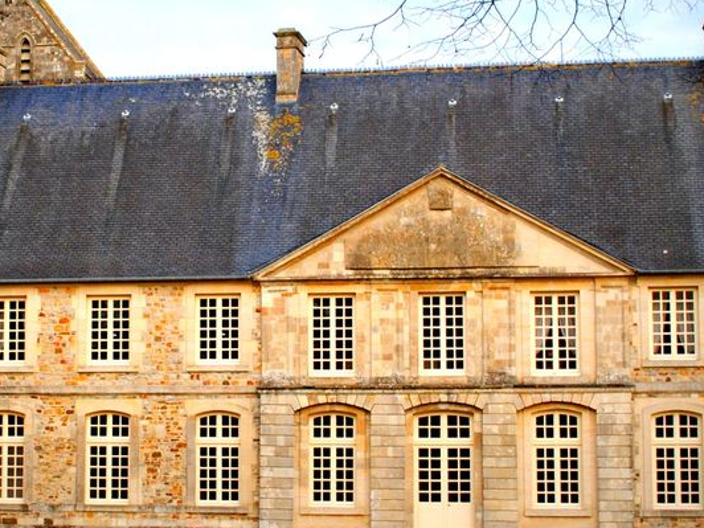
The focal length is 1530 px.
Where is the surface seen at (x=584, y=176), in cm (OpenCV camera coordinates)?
(505, -191, 3397)

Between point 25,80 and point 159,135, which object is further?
point 25,80

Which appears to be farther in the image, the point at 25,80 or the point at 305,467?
the point at 25,80

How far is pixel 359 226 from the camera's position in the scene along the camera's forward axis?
3213 centimetres

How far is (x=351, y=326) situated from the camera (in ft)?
106

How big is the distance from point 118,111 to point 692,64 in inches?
532

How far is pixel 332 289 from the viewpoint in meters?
32.2

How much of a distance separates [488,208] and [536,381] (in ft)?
12.1

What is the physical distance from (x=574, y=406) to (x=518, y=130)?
6917 millimetres

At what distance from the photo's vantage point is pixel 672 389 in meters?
31.8

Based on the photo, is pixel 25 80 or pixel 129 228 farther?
pixel 25 80

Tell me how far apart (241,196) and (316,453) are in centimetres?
614

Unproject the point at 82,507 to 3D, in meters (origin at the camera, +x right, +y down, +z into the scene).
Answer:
(-5.81, 5.26, 32.58)

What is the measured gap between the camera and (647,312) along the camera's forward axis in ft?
105

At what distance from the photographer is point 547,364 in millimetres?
31834

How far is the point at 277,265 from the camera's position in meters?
32.1

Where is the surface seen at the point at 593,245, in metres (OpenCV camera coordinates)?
(4.94, -0.38, 31.95)

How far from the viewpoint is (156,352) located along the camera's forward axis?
3269 centimetres

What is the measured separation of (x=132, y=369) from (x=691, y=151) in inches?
513

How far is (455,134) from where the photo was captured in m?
35.2

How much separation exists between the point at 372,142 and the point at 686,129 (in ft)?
22.7
